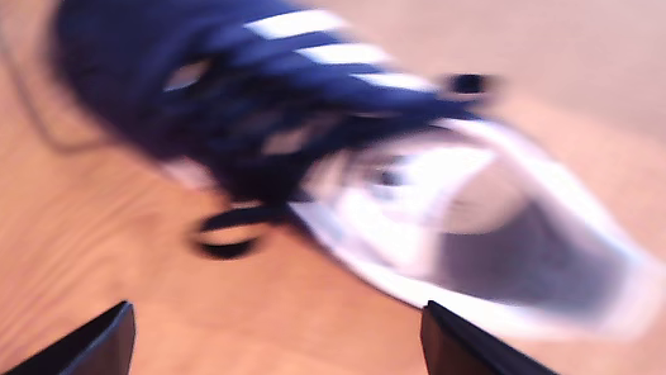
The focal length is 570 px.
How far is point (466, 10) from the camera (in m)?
0.294
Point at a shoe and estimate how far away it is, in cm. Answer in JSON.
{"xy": [242, 86], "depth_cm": 22.8}
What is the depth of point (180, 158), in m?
0.238
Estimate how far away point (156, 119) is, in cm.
23.6
